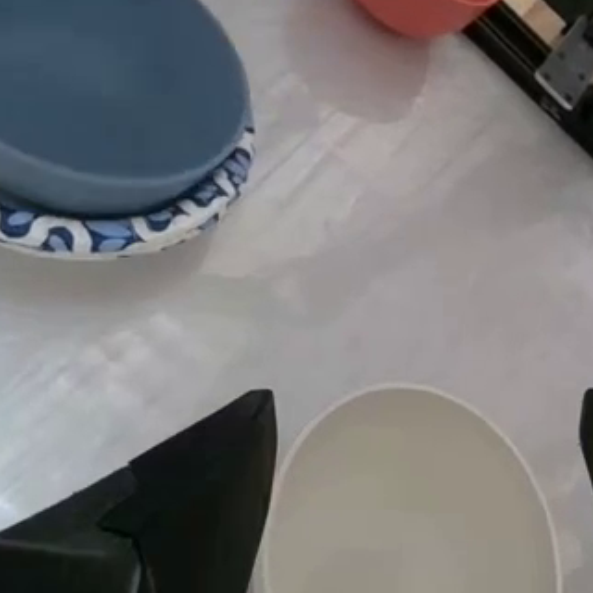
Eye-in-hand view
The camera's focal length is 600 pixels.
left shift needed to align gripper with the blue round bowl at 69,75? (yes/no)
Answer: Yes
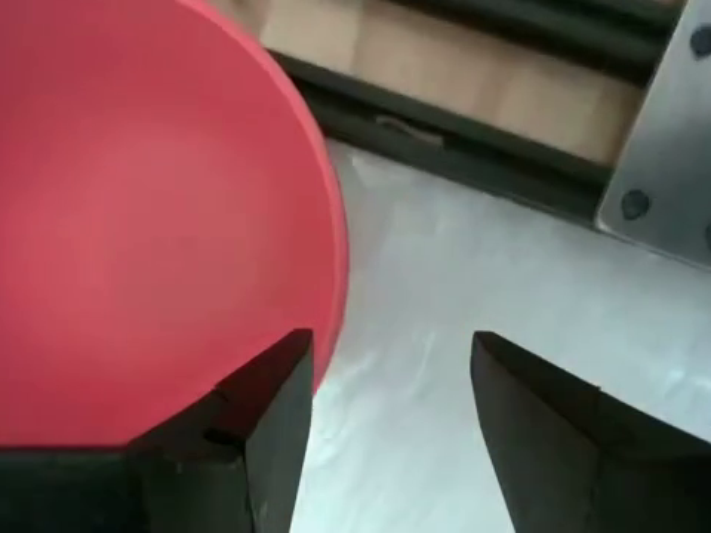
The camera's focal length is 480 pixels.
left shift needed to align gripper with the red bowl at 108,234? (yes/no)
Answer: Yes
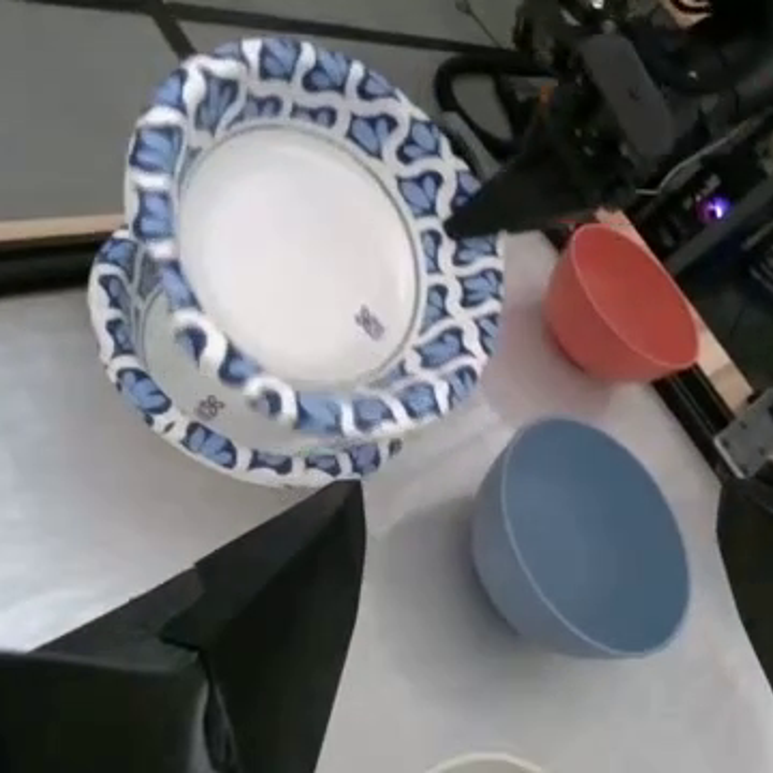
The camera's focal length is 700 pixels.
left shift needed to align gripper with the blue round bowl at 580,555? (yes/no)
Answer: No
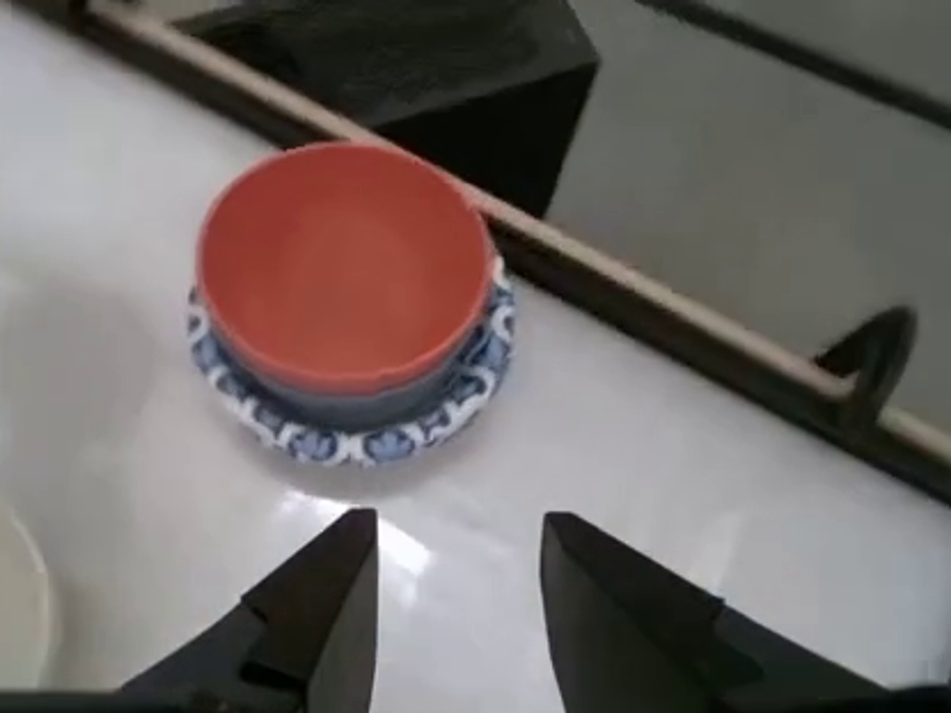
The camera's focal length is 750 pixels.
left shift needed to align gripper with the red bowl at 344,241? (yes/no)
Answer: Yes
